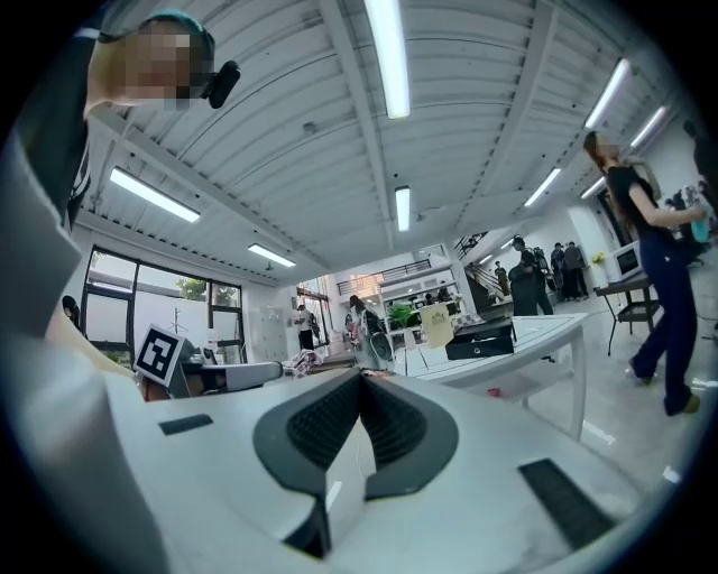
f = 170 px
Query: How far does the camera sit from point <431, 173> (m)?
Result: Roughly 2.26 metres from the viewpoint.
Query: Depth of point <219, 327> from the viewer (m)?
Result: Close to 3.42 metres.
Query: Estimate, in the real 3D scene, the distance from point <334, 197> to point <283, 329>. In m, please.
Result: The distance is about 3.87 metres.
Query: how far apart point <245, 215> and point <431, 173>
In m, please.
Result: It's about 2.92 metres.
